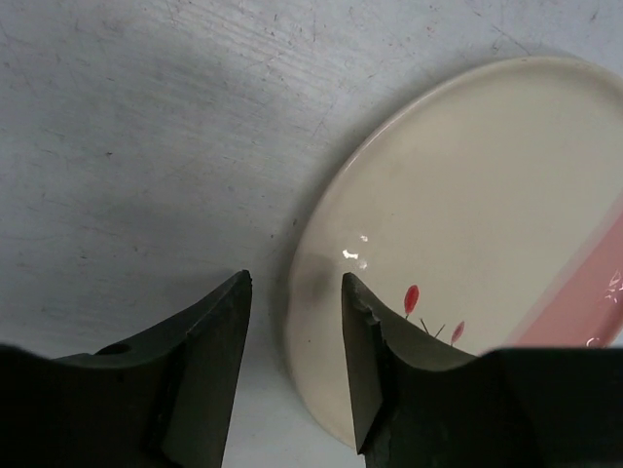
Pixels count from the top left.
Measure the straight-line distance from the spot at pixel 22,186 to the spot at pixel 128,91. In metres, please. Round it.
0.05 meters
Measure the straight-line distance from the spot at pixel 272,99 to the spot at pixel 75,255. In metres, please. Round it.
0.09 meters
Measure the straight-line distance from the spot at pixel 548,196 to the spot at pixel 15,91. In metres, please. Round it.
0.22 meters
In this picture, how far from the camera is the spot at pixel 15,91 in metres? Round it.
0.11 meters
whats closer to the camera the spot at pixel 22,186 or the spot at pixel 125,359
the spot at pixel 125,359
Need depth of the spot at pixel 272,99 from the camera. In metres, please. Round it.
0.13 meters
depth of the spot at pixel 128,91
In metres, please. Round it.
0.12 meters
